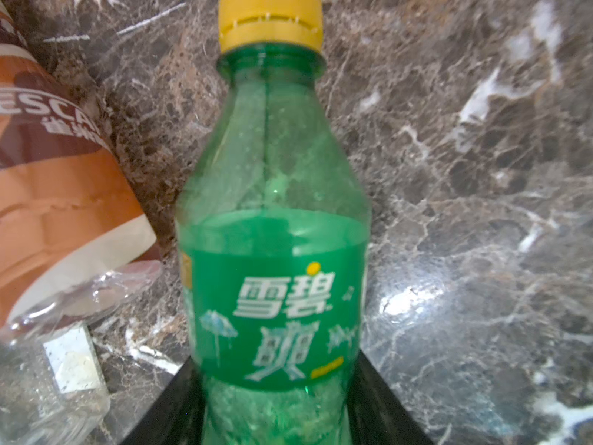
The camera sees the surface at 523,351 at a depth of 115 mm.
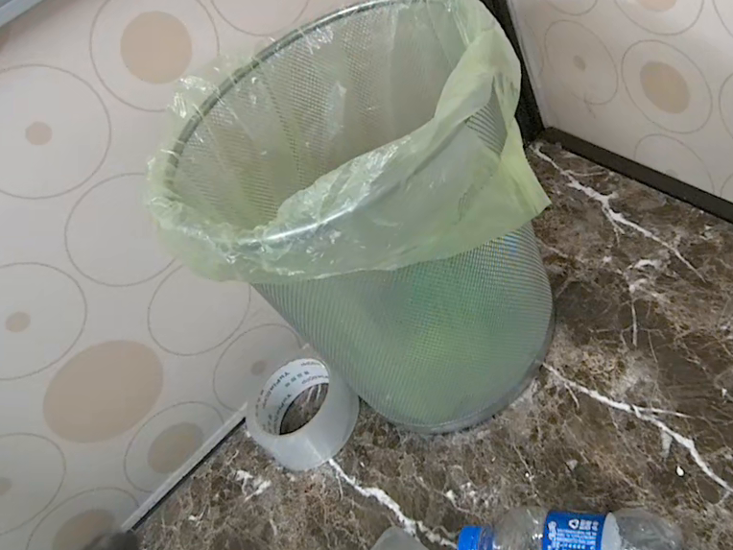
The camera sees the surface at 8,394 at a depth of 638 mm.
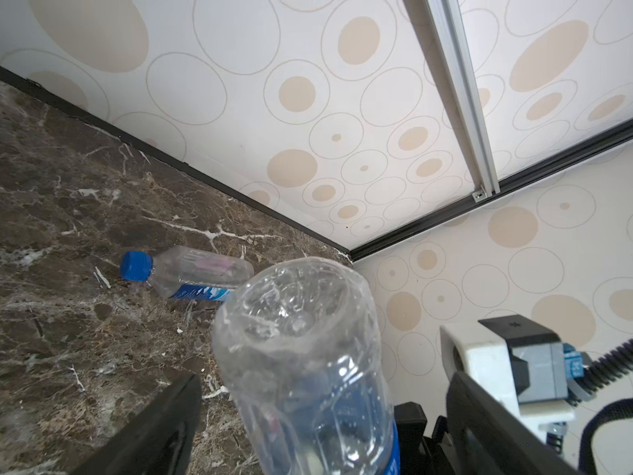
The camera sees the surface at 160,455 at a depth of 76 mm.
